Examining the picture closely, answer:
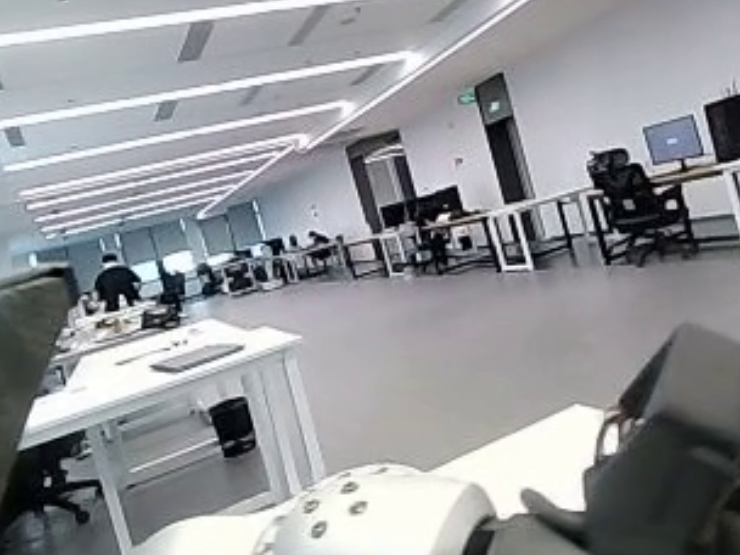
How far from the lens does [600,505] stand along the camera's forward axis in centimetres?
15.0

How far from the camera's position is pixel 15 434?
8.9cm

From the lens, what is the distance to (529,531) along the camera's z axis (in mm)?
191

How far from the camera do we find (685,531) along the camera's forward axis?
141 mm
